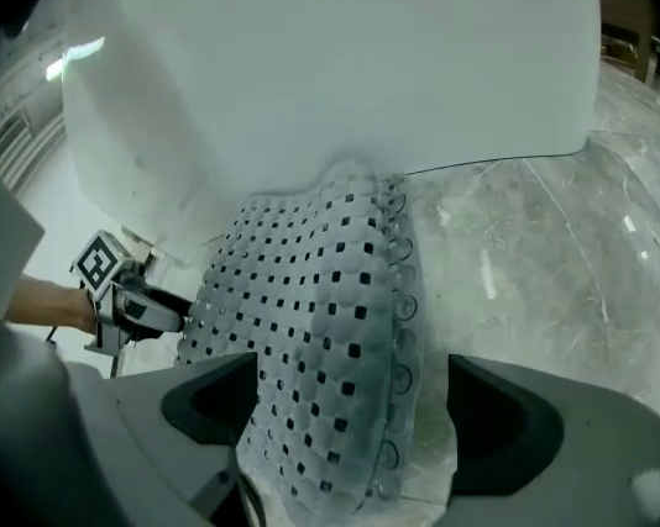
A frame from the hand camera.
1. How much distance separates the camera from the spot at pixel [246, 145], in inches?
That's 9.3 in.
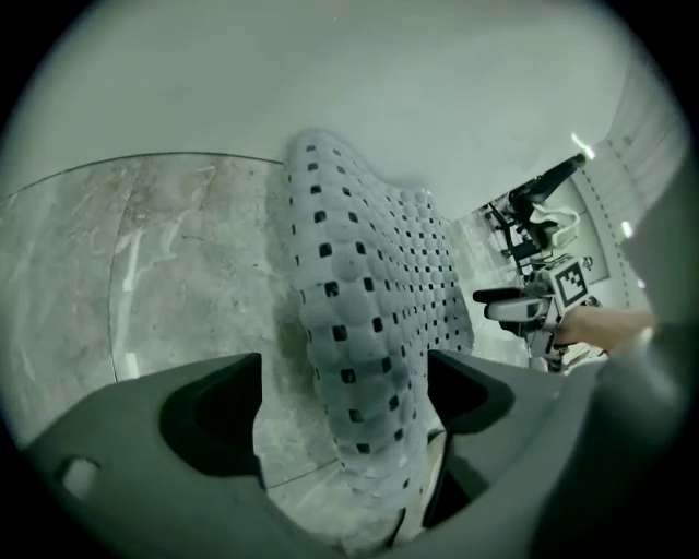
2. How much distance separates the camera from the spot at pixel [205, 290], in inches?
That's 4.2 in.
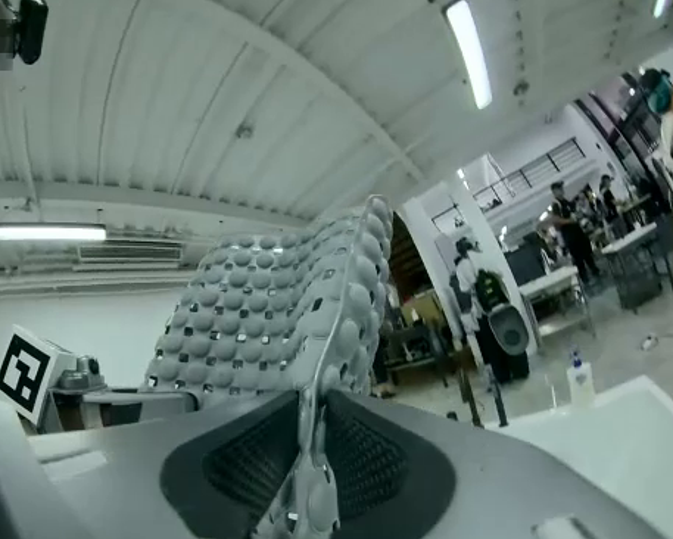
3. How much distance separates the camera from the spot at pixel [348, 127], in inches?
That's 83.1 in.
